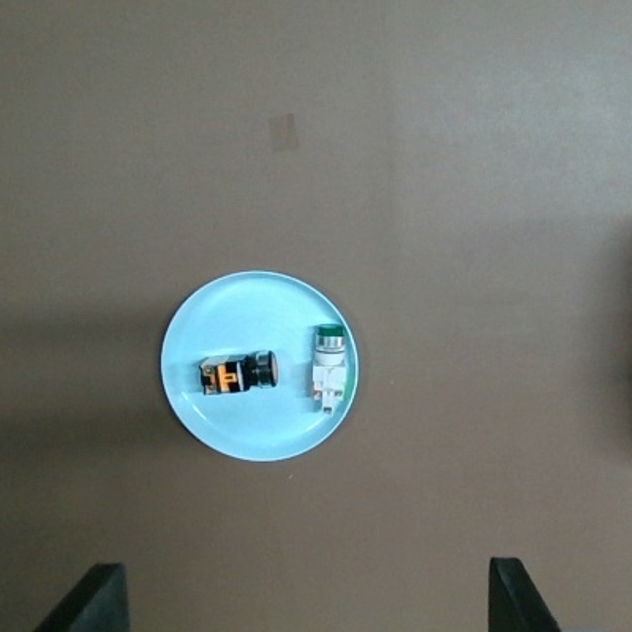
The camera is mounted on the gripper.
gripper tip distance to the light blue plate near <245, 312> (millimeters): 433
the component near <225, 373> offset from gripper (L/R) (millimeters; positive means left): 106
the component near <225, 373> approach-axis distance ahead of gripper (millimeters): 399
